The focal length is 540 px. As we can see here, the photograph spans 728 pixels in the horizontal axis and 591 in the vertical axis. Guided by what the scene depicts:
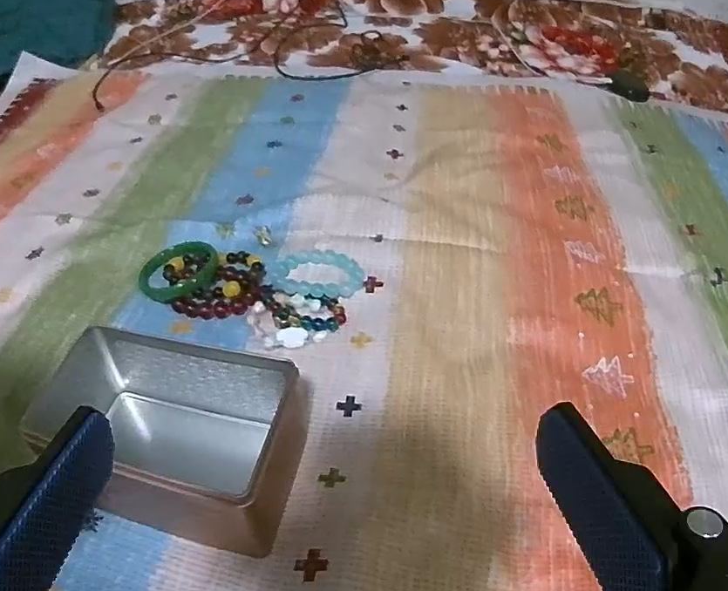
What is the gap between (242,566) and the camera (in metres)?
0.26

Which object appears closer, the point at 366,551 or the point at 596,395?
the point at 366,551

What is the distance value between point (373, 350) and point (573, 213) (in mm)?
266

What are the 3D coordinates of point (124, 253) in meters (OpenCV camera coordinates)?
(-0.223, -0.038, 0.465)

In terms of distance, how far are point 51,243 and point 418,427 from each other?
0.40m

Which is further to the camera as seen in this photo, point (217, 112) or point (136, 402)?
point (217, 112)

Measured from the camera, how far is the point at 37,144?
2.113ft

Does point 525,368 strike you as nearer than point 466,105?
Yes

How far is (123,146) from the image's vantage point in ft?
2.03

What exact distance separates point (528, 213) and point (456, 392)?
0.747ft

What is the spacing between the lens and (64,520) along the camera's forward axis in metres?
0.08

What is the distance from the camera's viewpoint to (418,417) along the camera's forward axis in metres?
0.34

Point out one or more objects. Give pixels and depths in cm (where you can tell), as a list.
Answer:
- striped cloth [554,241]: 47.1 cm
- green bangle [179,271]
- pale blue bead bracelet [320,273]
- empty silver tin box [172,428]: 32.9 cm
- floral bedspread [510,23]: 85.8 cm

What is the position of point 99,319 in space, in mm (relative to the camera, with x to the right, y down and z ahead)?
(-215, 21, 402)

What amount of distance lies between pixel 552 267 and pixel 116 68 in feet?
2.65

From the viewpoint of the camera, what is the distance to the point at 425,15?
35.99 inches

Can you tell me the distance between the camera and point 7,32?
0.78 metres

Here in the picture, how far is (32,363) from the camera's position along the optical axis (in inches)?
14.18
